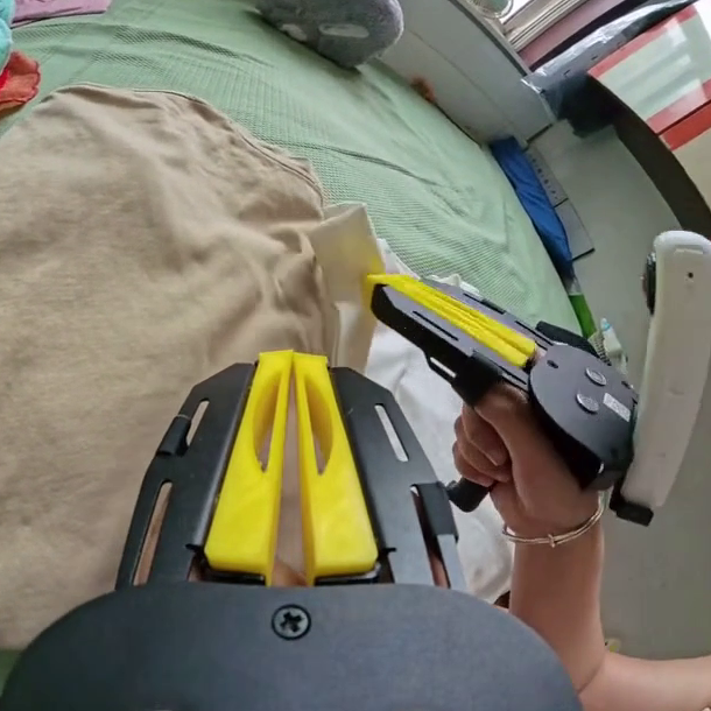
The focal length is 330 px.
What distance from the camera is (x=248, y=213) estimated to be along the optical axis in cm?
27.2

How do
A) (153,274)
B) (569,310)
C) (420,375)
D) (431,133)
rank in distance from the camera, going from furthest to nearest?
(569,310) > (431,133) > (420,375) > (153,274)

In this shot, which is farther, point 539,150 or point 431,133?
point 539,150

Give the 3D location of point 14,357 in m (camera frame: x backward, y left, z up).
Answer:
(-0.104, 0.168, 0.002)

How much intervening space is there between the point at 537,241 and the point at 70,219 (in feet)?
5.805

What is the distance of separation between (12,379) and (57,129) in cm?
17.8

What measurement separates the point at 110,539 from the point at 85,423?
0.067 meters

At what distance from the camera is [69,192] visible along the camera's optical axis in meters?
0.134

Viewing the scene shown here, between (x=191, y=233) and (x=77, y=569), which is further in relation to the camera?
(x=191, y=233)

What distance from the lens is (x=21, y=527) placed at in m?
0.089

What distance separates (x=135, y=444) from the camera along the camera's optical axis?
153 millimetres

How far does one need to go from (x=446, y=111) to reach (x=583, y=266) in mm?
1125

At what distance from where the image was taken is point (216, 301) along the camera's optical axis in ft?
0.722

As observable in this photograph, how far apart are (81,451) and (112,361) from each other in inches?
2.13

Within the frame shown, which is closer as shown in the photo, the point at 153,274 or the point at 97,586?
the point at 97,586

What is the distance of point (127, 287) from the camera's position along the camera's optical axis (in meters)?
0.165

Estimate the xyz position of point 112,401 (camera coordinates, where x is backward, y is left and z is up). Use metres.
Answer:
(-0.146, 0.133, -0.024)

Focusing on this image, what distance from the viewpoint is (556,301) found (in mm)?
1246

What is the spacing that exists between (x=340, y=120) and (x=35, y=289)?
793 mm

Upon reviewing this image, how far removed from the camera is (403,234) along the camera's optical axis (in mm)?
614

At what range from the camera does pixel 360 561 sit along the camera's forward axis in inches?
2.43

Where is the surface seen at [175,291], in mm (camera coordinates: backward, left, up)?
(-193, 117, 44)

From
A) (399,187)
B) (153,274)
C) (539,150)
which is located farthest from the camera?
(539,150)
